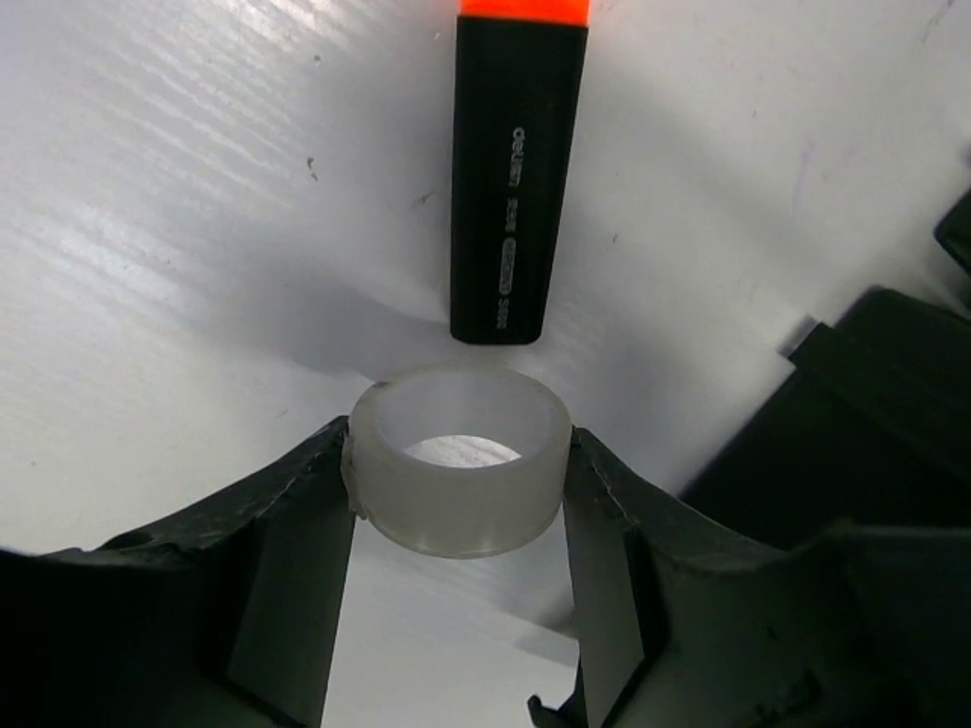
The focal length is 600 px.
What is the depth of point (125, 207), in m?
0.135
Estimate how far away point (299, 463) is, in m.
0.112
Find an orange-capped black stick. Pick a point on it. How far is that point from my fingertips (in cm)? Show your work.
Where the fingertips would meet: at (461, 436), depth: about 14.9 cm
Orange-capped black stick: at (521, 46), depth: about 11.9 cm
Forward = object depth - fingertip depth = 11.9 - 14.9 = -3.0 cm
Right of the fingertips: about 1.3 cm
Down from the fingertips: about -8.2 cm
Distance = sqrt(forward^2 + right^2 + down^2) = sqrt((-3.0)^2 + 1.3^2 + (-8.2)^2) = 8.8 cm
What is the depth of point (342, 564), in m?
0.131
